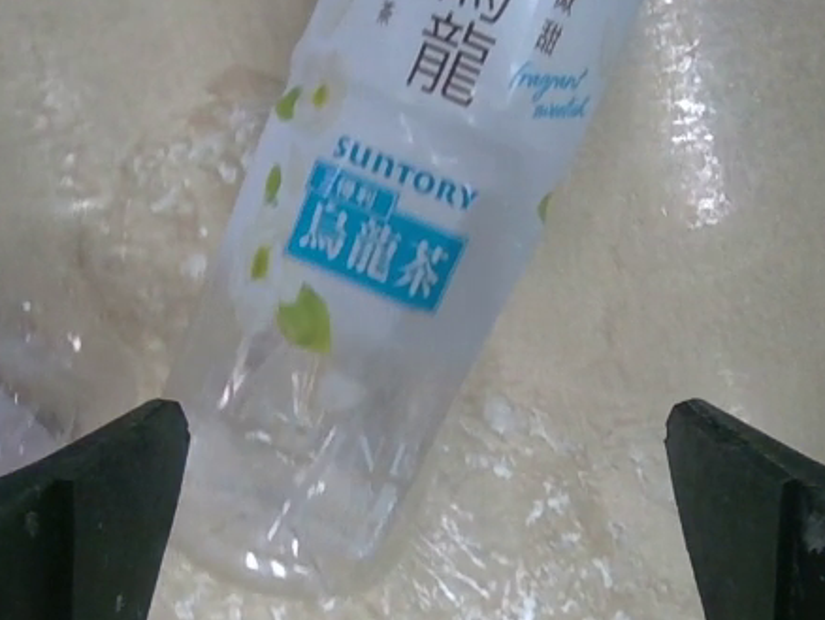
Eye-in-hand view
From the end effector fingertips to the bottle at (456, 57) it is six centimetres.
